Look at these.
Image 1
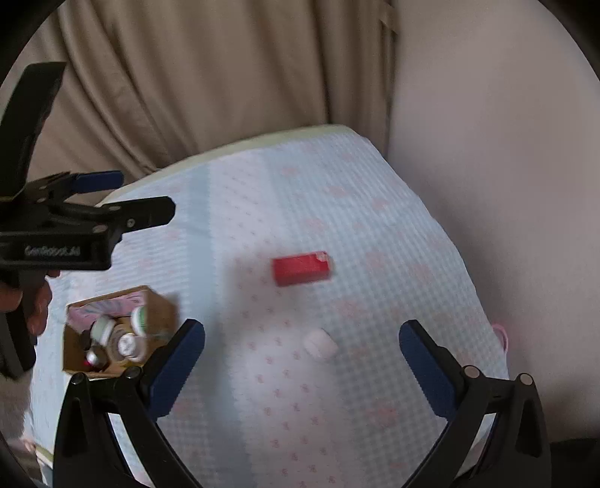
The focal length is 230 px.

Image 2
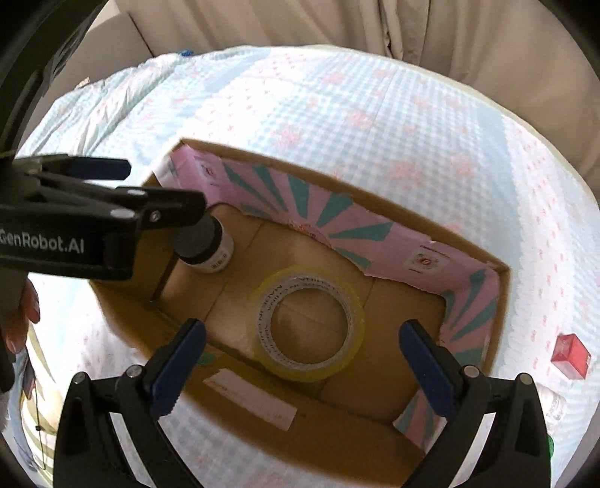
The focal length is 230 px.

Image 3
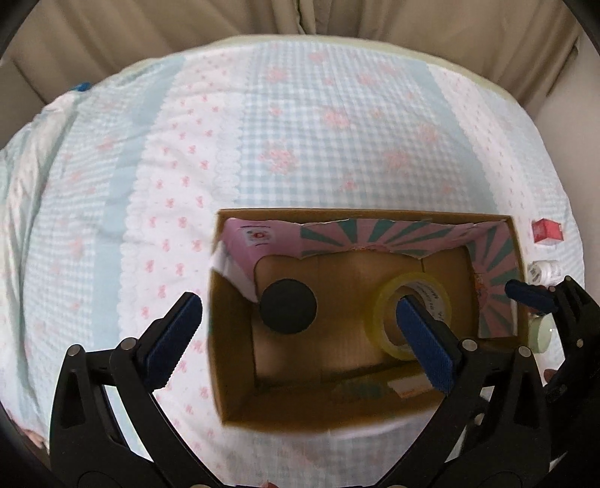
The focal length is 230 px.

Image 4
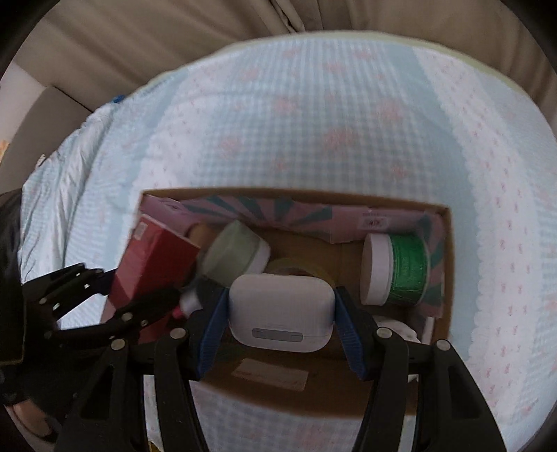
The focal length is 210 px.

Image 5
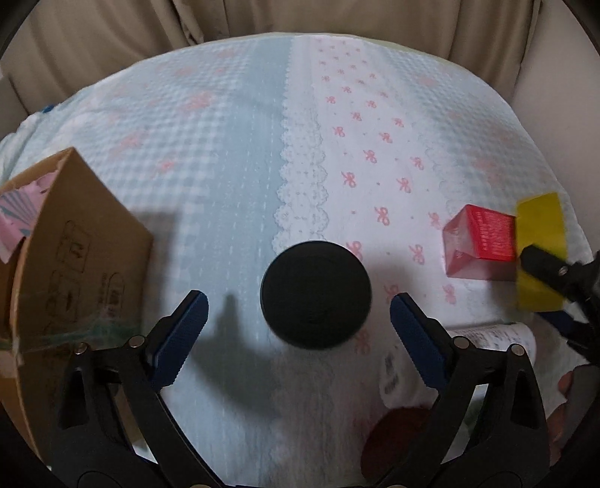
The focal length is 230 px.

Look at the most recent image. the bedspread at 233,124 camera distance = 9.3 inches
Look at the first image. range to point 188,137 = 27.2 inches
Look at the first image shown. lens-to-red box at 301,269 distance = 15.3 inches
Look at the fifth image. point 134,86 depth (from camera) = 12.9 inches
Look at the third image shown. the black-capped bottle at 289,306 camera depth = 7.8 inches
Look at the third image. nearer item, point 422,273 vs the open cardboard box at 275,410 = The open cardboard box at 275,410
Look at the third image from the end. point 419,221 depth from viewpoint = 7.2 inches
